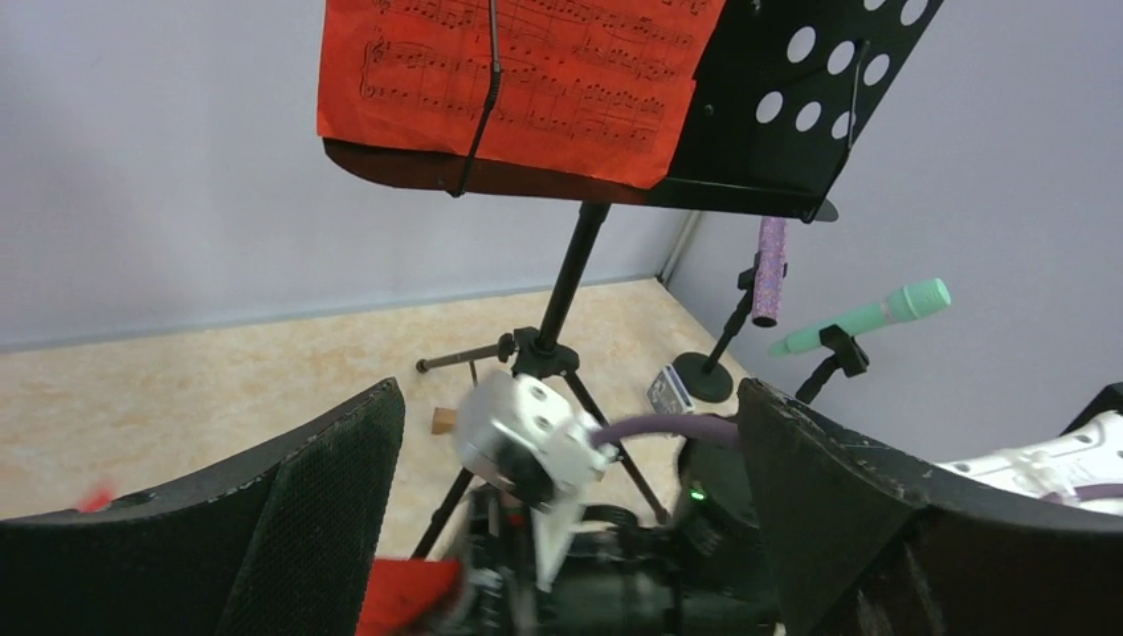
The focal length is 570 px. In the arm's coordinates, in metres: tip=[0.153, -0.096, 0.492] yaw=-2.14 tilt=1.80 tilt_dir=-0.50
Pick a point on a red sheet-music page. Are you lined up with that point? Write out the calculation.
Red sheet-music page: pixel (597, 56)
Going straight down, the gripper lands at: (479, 617)
Gap right in the picture ≈ 0.003 m
Gap up in the picture ≈ 0.227 m
Picture right, in the arm's axes = (cos(yaw), sin(yaw)) = (cos(-2.14), sin(-2.14)) = (-0.539, -0.842)
Picture up, in the arm's axes = (-sin(yaw), cos(yaw)) = (0.842, -0.539)
Move = gap right × picture right + gap up × picture up = 0.003 × (-0.539, -0.842) + 0.227 × (0.842, -0.539) = (0.190, -0.125) m
Goal = tip + move = (0.153, -0.096) + (0.190, -0.125) = (0.343, -0.221) m
Distance to move = √(0.190² + (-0.125)²) = 0.227 m
Lined up (within 0.02 m)? 0.227 ≥ 0.02, so no
